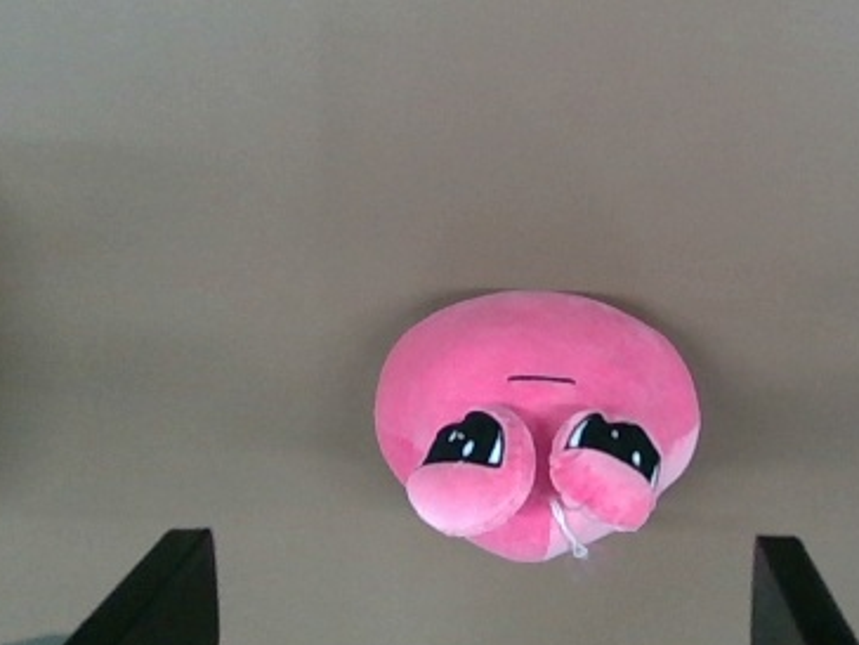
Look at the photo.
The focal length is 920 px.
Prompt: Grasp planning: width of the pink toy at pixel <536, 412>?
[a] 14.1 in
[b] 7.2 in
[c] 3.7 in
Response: b

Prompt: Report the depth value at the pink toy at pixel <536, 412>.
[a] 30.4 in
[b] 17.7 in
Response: b

